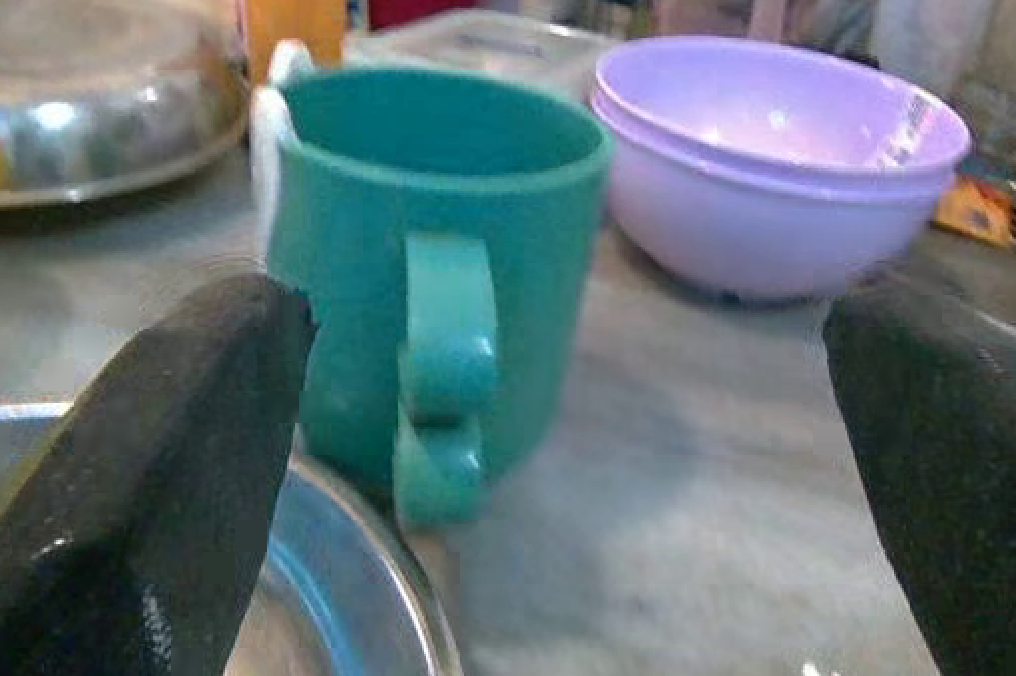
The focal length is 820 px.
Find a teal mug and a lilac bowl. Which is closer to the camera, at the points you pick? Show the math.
Teal mug: pixel (428, 293), depth ≈ 14.2 cm
Lilac bowl: pixel (776, 161), depth ≈ 26.0 cm
Depths: 14.2 < 26.0
Closer: teal mug
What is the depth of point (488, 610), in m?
0.180
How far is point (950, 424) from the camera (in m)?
0.073
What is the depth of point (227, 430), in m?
0.073
